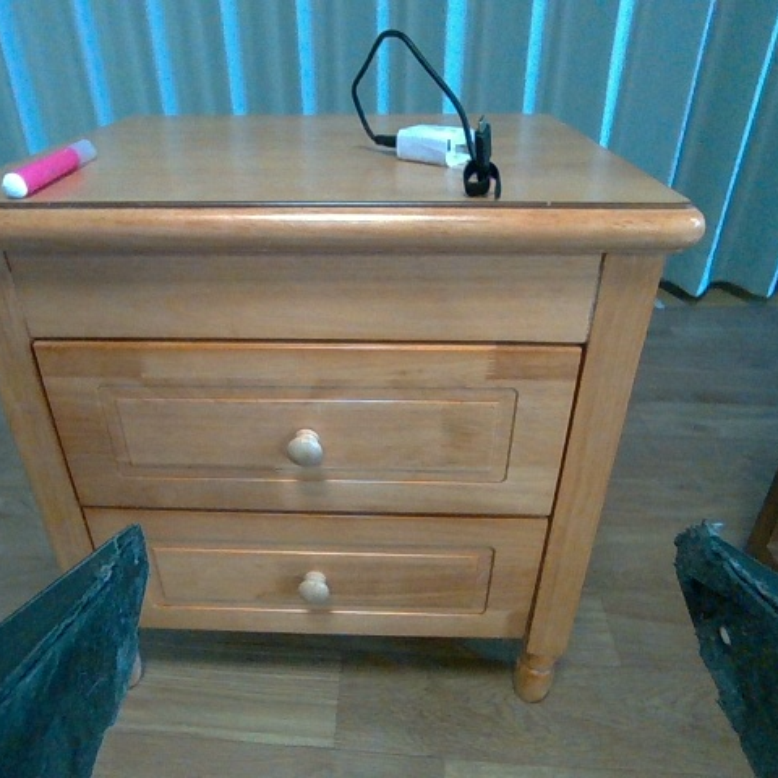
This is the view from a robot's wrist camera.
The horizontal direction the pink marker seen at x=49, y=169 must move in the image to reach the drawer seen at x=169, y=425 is right.
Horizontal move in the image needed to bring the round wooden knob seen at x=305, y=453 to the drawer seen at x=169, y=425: left.
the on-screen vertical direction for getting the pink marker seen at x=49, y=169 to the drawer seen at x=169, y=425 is down
